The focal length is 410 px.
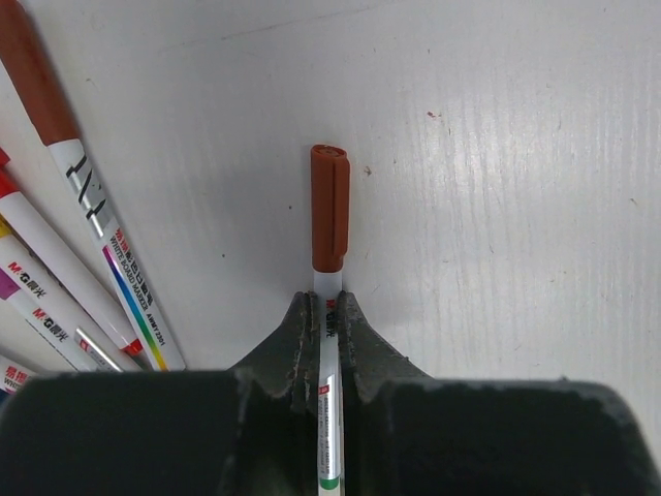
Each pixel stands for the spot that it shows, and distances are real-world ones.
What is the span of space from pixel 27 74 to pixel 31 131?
0.022 m

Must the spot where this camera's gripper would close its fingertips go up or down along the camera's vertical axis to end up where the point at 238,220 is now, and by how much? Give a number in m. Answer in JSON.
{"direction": "up", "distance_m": 0.029}

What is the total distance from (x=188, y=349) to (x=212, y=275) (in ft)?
0.115

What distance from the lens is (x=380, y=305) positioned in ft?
0.499

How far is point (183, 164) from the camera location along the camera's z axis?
13.9 cm

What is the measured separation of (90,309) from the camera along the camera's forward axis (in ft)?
0.489

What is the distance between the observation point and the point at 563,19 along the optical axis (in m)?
0.119

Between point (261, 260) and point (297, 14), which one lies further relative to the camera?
point (261, 260)

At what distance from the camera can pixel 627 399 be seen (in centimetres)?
16.0

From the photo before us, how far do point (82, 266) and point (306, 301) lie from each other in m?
0.087

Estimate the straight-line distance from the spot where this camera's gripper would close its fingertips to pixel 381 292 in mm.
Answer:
19

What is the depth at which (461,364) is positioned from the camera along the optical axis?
15.9 centimetres

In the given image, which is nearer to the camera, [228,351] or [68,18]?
[68,18]

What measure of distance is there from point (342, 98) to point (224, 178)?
48mm

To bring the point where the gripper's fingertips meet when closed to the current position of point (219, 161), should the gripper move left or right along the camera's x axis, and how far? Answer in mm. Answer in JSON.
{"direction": "left", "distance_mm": 38}

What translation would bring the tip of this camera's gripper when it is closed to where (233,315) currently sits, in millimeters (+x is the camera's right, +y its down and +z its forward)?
(-38, 7, 7)

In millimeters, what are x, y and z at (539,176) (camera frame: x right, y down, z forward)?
(70, -25, 134)

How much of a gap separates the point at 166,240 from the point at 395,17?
0.352 ft

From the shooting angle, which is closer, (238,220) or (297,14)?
(297,14)

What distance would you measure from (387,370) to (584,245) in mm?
103

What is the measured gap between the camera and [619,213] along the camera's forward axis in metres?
0.137

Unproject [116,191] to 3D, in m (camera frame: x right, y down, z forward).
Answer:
(-0.077, -0.022, 0.143)

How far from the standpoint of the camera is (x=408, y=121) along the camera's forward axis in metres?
0.131

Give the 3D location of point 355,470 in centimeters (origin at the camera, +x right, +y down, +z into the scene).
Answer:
(0.4, 3.6, 6.6)

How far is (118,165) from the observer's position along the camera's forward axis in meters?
0.140
